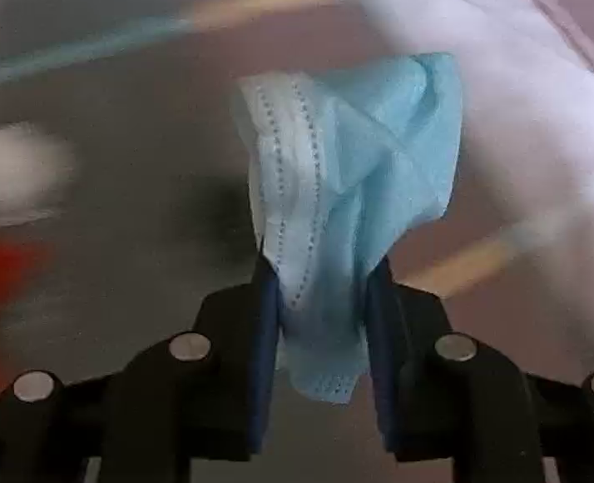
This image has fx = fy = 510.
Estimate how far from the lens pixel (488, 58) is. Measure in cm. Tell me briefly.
29.5 cm, roughly.
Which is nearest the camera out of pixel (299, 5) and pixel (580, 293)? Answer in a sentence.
That would be pixel (580, 293).
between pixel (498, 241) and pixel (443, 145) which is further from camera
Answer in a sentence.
Pixel (498, 241) is more distant.
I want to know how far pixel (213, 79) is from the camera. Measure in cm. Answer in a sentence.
It's roughly 27.9 cm from the lens.
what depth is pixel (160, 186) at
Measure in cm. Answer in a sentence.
That's 25.0 cm.
